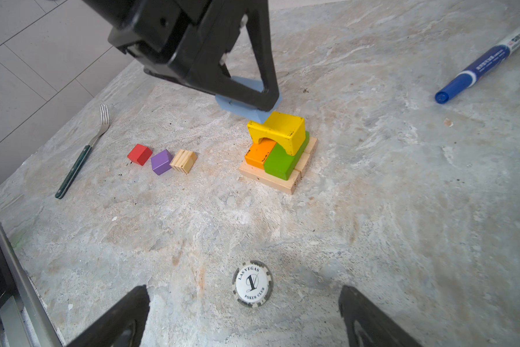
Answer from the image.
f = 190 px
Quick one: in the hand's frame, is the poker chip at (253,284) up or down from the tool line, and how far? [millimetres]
down: 80

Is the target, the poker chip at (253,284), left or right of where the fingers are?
right

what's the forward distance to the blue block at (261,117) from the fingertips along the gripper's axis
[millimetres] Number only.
108

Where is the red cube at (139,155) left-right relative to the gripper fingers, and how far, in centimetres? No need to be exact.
left: 17

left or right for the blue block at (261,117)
right

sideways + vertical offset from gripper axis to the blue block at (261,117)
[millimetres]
right: 18; up: 62

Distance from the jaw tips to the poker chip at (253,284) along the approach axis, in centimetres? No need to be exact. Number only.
7

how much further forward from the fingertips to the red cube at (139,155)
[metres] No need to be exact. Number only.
0.26

